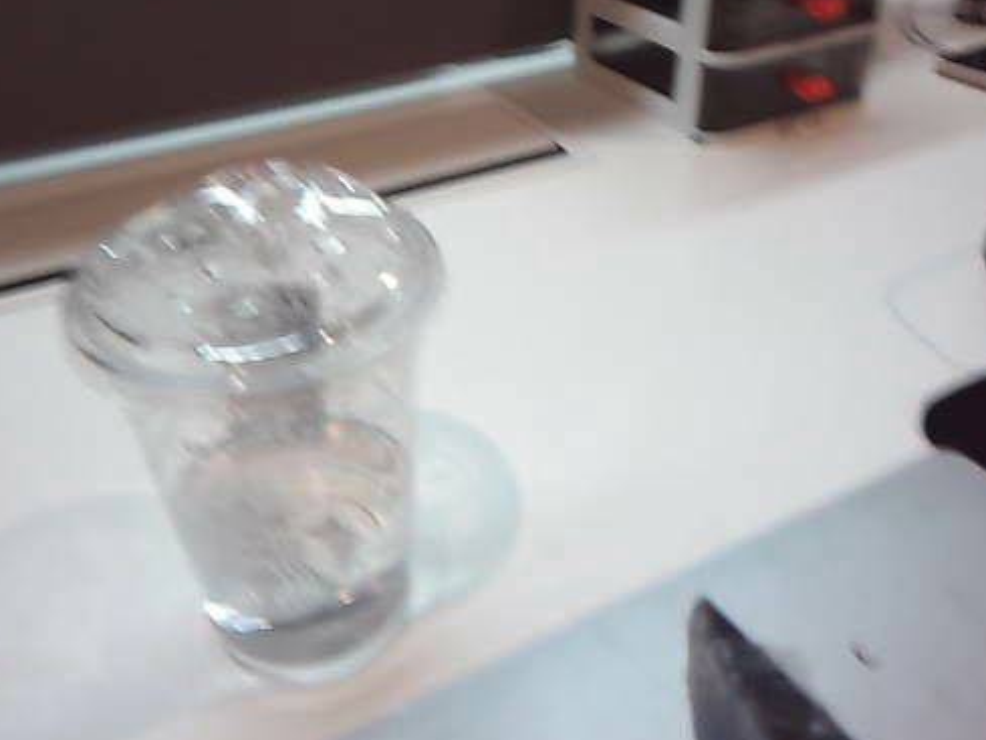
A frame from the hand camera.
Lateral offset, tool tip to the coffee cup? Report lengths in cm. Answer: Should be 2.7 cm left.
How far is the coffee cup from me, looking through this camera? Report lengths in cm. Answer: 20.9 cm or so.
